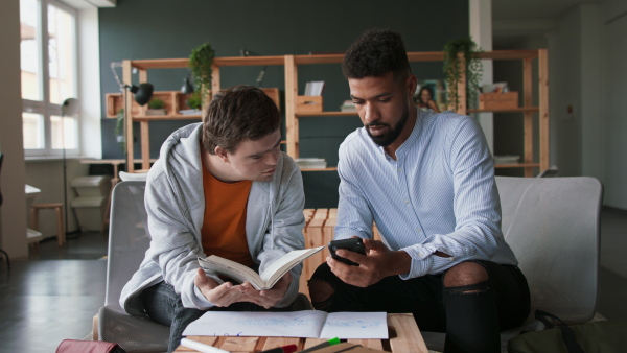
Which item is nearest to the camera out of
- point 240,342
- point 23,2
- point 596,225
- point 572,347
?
point 240,342

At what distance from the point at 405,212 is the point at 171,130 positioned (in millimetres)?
6259

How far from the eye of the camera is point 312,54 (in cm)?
505

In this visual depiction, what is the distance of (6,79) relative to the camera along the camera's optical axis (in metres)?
5.23

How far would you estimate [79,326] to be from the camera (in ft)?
10.2

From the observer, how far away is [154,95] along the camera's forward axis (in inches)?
286

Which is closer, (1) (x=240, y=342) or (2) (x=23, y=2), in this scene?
(1) (x=240, y=342)

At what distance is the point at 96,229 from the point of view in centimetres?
723

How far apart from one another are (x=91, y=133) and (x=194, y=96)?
3.06m

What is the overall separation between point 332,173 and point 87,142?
140 inches

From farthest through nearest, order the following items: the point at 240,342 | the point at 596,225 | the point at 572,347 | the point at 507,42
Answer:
the point at 507,42
the point at 596,225
the point at 572,347
the point at 240,342

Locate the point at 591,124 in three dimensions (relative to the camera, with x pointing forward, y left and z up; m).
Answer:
(8.52, -4.26, 0.79)

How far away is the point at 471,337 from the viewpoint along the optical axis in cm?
139

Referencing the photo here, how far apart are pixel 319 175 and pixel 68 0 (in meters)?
4.10

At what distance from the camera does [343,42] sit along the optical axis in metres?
7.50

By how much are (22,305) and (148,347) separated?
2303 millimetres

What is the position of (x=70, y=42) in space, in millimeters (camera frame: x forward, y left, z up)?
(7727, 3366, 1860)

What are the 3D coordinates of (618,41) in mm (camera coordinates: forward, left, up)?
(7844, -4284, 1903)

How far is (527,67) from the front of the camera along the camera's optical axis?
547cm

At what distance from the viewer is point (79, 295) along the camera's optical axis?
3.81 m

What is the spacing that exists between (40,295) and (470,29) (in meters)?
5.93

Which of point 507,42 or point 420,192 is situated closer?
point 420,192

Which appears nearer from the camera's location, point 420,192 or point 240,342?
point 240,342
